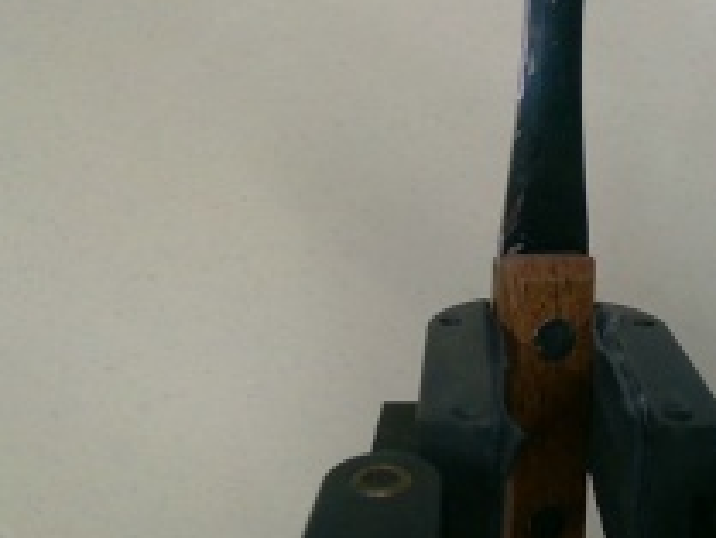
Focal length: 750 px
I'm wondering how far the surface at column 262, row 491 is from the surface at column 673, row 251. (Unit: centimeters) About 11.0 cm apart.
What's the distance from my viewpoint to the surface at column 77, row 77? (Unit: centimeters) Looks like 22.4 cm.
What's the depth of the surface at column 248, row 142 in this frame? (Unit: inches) It's about 7.9 in away.
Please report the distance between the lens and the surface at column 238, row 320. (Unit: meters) Its depth is about 0.190 m.
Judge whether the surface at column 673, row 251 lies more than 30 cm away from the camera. No.
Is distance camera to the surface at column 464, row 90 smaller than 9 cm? No.
